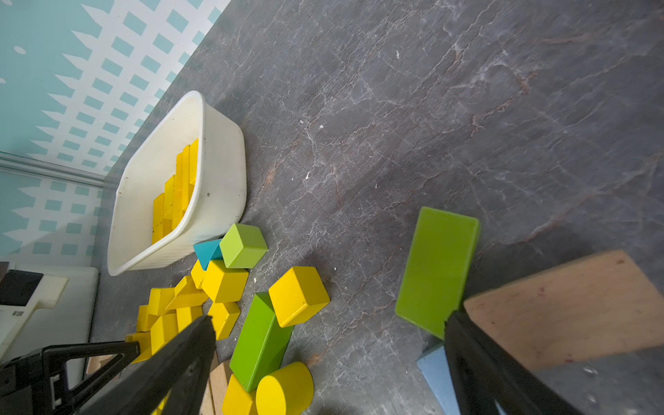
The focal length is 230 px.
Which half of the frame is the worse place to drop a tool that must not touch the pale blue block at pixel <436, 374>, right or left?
right
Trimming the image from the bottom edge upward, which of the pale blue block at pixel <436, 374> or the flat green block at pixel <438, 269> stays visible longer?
the flat green block
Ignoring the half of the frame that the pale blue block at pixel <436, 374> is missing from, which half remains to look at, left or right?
right
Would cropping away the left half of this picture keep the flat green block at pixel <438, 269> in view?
yes
